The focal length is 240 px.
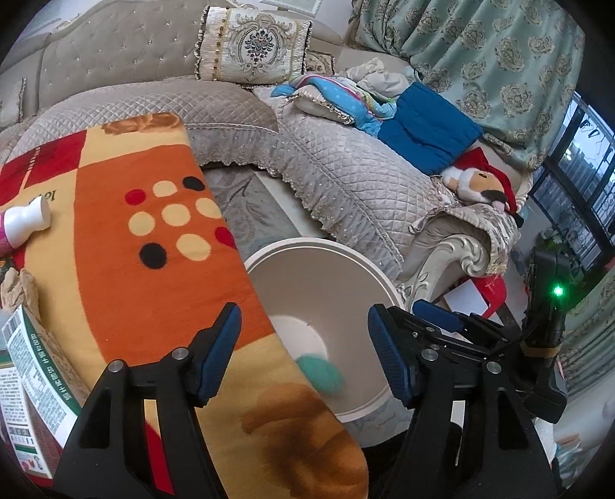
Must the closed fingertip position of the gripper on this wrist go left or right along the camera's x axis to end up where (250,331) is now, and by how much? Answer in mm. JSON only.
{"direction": "left", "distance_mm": 44}

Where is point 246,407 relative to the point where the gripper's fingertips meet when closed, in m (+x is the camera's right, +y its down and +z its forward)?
(-0.041, 0.077, 0.008)

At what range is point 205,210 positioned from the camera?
24.6 cm

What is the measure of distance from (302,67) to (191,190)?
147.1 centimetres

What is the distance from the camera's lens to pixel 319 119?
90.3 cm

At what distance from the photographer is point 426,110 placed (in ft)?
2.786

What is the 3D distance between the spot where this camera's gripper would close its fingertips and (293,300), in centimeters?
35.0

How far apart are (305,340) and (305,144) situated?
77.3cm

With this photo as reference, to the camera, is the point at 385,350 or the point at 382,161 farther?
the point at 382,161

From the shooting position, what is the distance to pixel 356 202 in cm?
74.8

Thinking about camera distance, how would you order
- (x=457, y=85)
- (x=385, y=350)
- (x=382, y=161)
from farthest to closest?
(x=457, y=85), (x=382, y=161), (x=385, y=350)

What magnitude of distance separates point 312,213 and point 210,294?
2.580 ft

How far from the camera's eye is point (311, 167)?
2.980 feet

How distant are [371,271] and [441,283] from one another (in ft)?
1.516

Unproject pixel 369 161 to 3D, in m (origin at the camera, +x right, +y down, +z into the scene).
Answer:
(0.220, -0.301, 0.740)

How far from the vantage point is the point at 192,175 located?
0.279 m

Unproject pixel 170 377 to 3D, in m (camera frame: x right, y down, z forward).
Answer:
(-0.045, 0.042, 0.061)

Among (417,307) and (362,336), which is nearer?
(417,307)

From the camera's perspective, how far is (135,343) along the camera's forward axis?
13.8 cm

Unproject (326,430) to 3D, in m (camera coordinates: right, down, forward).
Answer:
(0.017, 0.138, 0.143)

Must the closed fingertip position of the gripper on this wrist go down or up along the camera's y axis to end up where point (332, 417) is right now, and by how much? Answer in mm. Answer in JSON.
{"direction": "down", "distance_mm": 97}

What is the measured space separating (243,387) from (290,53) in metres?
1.611

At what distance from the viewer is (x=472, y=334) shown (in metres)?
0.169

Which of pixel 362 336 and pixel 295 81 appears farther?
pixel 295 81

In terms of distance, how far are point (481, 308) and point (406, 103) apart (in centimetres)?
100.0

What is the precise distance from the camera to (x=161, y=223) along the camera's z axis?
216mm

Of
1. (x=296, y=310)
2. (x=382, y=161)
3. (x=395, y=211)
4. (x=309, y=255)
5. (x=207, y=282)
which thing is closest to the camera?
(x=207, y=282)
